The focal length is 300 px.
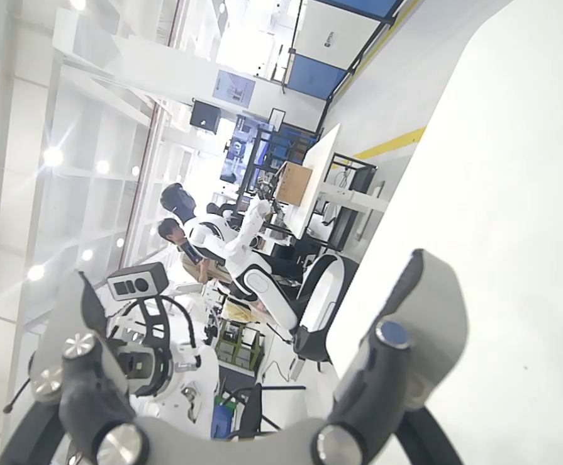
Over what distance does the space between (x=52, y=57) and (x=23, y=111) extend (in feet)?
2.369

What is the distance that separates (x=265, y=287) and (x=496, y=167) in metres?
1.571

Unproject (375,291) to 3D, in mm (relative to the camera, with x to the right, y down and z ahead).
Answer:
(152, 99, 484)

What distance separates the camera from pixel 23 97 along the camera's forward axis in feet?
9.672

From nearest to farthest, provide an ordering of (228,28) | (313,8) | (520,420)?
1. (520,420)
2. (313,8)
3. (228,28)

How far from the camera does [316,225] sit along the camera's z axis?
130.76 inches

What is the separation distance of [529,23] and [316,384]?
2.359 metres

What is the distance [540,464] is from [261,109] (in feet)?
16.000

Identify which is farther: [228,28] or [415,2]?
[228,28]

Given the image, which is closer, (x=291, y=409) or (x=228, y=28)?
(x=291, y=409)

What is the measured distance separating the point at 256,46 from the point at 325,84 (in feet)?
6.130

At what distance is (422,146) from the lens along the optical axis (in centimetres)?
51.5

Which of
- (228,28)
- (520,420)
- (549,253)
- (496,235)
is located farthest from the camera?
(228,28)

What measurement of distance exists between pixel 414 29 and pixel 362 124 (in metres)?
0.778

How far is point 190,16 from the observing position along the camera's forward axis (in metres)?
5.657

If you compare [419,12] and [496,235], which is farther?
[419,12]

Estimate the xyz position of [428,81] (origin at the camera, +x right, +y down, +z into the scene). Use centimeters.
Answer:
(91.2, -94.4, 205.6)

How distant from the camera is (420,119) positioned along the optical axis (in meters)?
1.987

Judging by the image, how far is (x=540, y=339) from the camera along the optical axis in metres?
0.236

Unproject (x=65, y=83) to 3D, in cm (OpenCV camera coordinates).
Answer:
(-306.8, -212.4, 378.9)

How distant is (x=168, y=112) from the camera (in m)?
5.629

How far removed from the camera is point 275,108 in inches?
178.20

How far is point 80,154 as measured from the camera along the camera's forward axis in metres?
4.232
